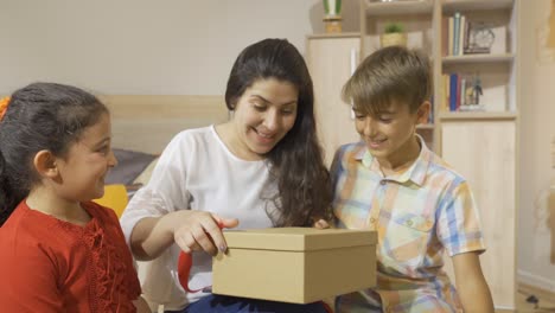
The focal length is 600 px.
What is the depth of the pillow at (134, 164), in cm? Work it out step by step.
Edges: (105, 182), (157, 156)
Actual span ≈ 27.3 cm
Span in the image = √((157 - 105)² + (182 - 156)²) = 58 px
Depth = focal length · actual span / span in the image = 600 · 27.3 / 58 = 282.4 cm
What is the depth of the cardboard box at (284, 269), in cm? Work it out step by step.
Edges: (212, 264), (376, 264)
Actual span ≈ 27.5 cm
Span in the image = 376 - 212 = 164 px
Depth = focal length · actual span / span in the image = 600 · 27.5 / 164 = 100.6 cm
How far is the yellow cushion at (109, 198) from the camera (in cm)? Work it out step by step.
Edges: (104, 187), (127, 203)
Actual span ≈ 10.8 cm
Span in the image = √((127 - 104)² + (203 - 187)²) = 28 px
Depth = focal length · actual span / span in the image = 600 · 10.8 / 28 = 231.4 cm
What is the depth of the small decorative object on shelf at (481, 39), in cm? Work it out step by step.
Edges: (471, 22), (471, 54)
Actual span ≈ 17.6 cm
Span in the image = 54 - 22 = 32 px
Depth = focal length · actual span / span in the image = 600 · 17.6 / 32 = 330.0 cm
